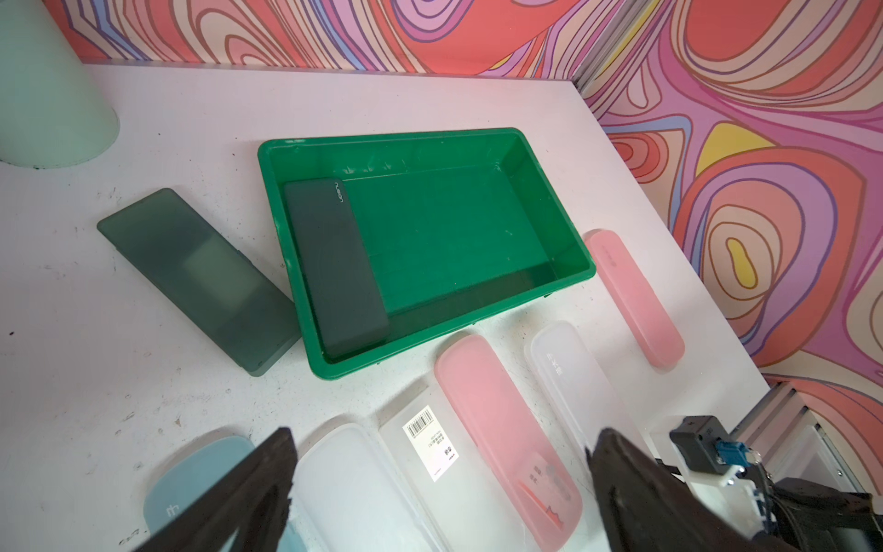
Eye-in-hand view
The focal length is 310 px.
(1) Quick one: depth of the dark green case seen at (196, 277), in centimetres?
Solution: Maybe 29.2 cm.
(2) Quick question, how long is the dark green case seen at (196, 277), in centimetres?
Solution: I'd guess 19.9 cm.
